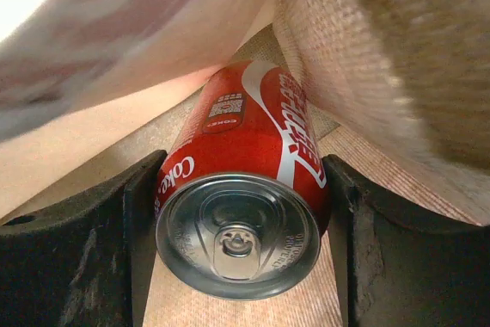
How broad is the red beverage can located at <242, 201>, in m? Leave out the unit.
0.057
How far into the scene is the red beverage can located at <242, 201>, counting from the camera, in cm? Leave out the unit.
10.5
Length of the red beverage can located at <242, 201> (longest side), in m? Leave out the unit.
0.105
